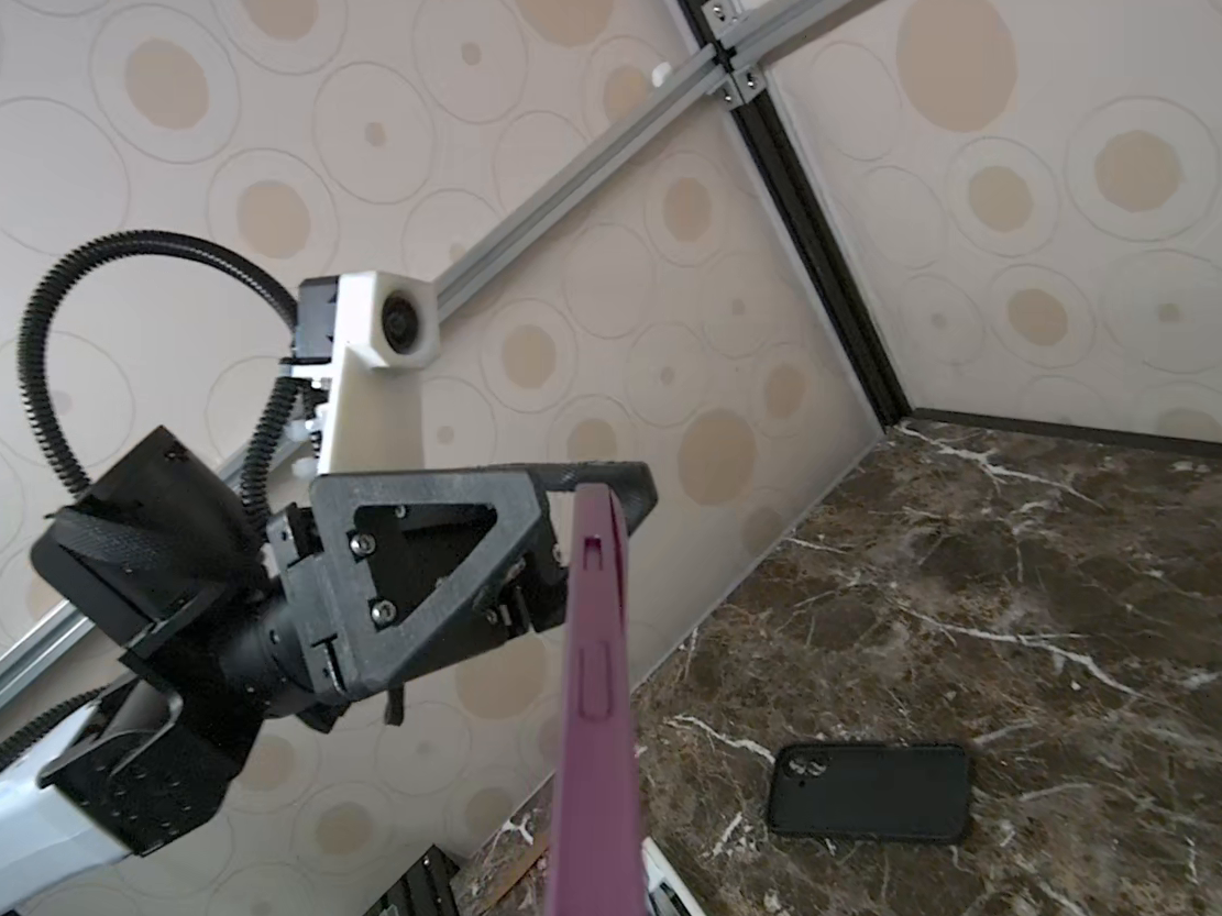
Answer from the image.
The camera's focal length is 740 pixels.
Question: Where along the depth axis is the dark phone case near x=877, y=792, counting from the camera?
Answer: 547 millimetres

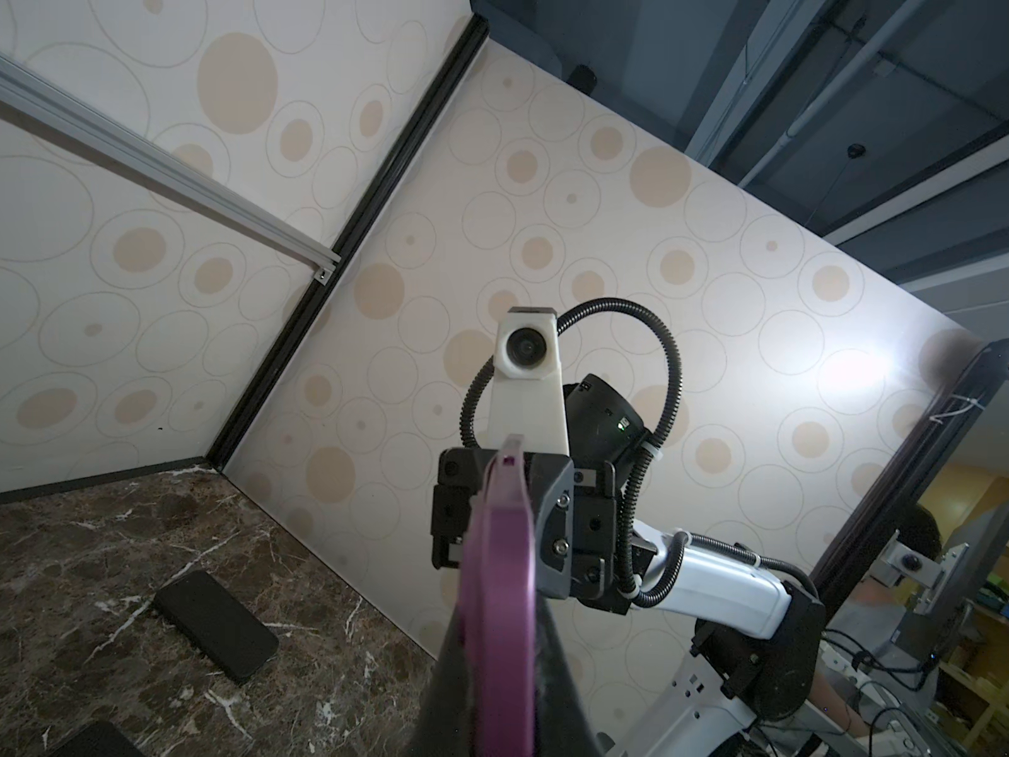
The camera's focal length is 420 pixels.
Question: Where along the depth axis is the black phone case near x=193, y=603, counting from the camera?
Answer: 532 millimetres

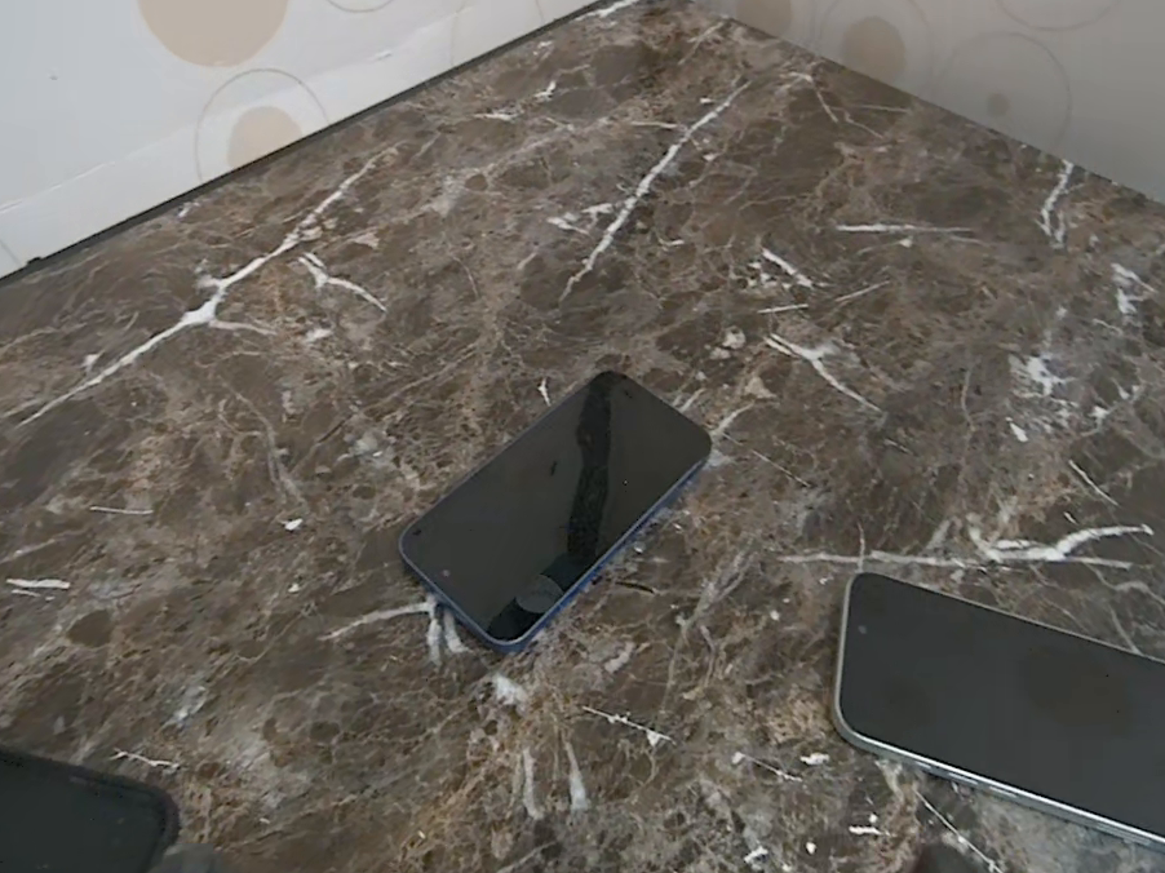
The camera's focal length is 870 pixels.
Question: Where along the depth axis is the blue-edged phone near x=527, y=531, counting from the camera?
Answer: 377 millimetres

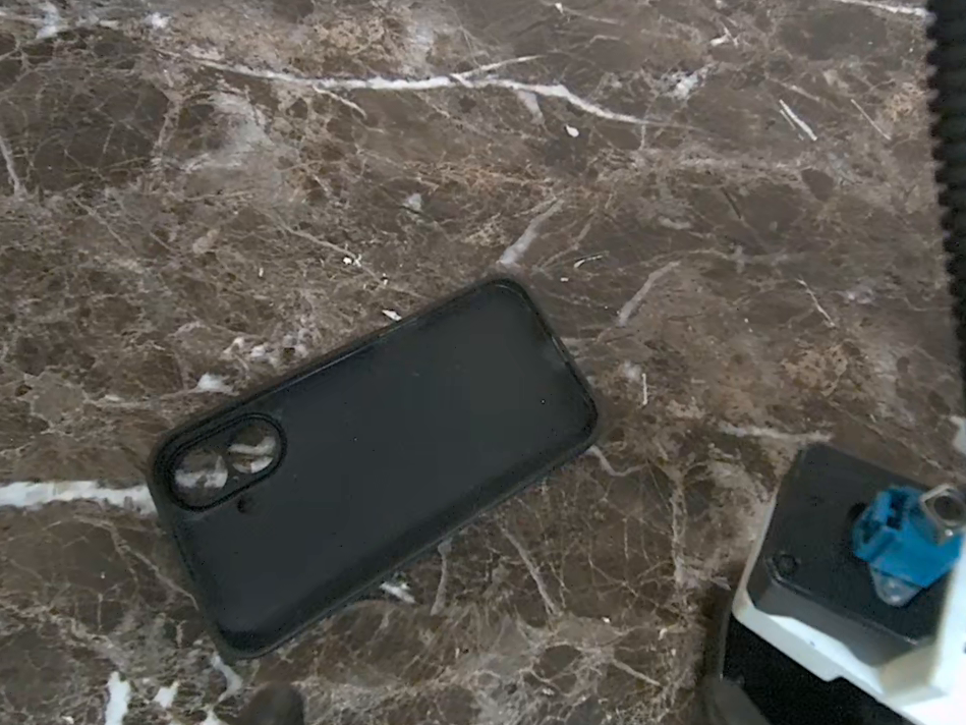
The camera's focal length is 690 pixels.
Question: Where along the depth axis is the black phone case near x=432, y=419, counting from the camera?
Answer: 251 millimetres

